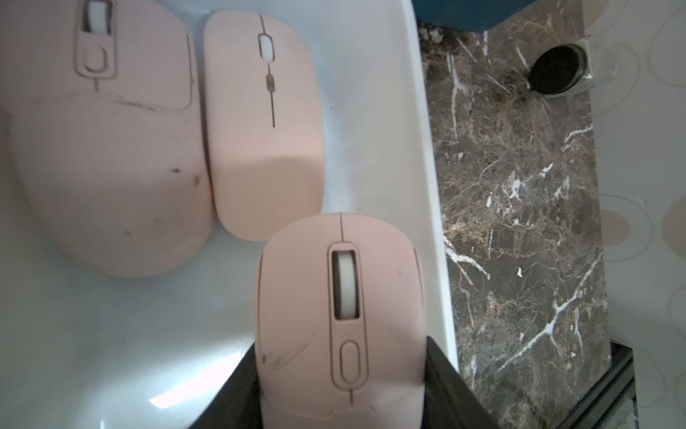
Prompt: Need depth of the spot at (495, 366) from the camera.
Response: 9.1 inches

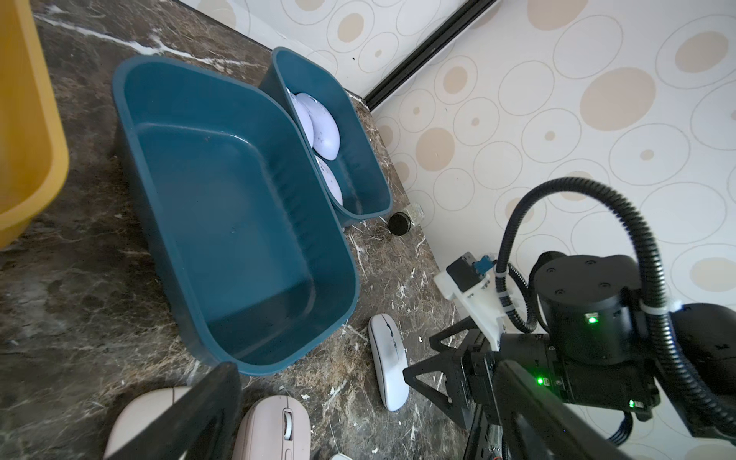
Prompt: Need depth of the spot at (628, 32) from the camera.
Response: 18.3 inches

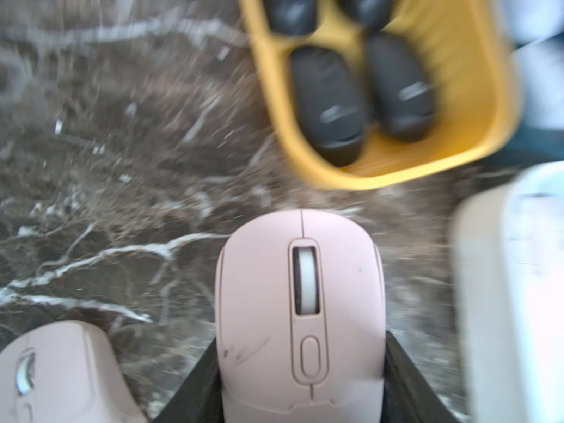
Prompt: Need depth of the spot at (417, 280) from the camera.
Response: 7.7 inches

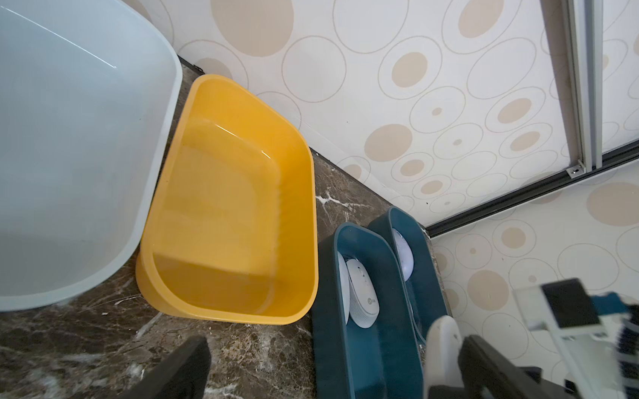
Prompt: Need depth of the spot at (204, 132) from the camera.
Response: 12.5 inches

